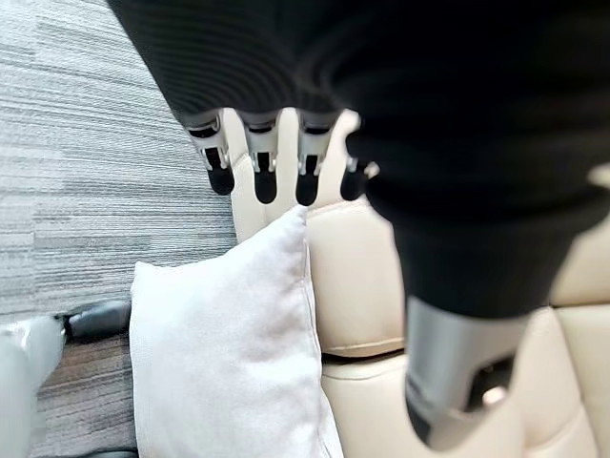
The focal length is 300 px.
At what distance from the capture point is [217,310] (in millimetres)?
366

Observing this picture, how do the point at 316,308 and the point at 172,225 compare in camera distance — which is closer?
the point at 316,308

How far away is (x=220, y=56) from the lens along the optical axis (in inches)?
2.74

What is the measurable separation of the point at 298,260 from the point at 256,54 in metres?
0.284

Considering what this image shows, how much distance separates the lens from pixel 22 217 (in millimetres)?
516

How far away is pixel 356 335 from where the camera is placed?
1.202 feet

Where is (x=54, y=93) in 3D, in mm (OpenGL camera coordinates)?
(-525, 313, -602)

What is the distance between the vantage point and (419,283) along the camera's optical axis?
0.065 meters

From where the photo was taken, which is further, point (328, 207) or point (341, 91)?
point (328, 207)

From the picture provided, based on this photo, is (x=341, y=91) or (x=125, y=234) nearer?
(x=341, y=91)

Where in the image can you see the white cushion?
(229, 353)

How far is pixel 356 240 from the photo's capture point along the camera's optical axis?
1.227 feet

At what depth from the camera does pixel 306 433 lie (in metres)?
0.317

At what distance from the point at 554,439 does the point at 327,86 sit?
0.668m

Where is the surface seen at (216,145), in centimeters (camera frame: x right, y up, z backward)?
(-4.6, 4.9, -14.5)

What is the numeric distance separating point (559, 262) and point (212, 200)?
0.705 meters

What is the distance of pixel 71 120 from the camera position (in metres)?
0.603

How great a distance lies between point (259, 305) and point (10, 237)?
48.4 centimetres
